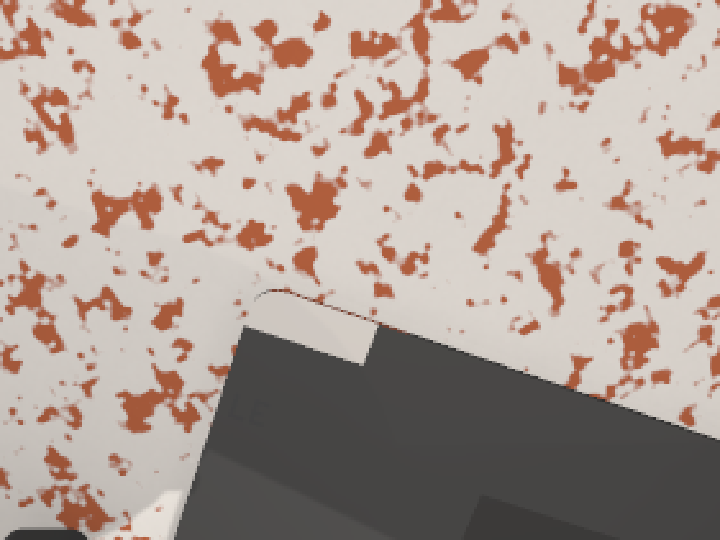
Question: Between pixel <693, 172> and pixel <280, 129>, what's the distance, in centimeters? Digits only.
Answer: 4.3

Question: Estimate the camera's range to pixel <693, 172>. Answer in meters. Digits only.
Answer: 0.109

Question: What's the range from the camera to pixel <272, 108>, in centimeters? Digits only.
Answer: 11.0

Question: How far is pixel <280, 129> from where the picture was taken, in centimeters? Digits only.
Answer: 11.0

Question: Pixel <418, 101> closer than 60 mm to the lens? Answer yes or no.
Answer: no

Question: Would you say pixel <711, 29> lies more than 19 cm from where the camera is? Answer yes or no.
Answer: no

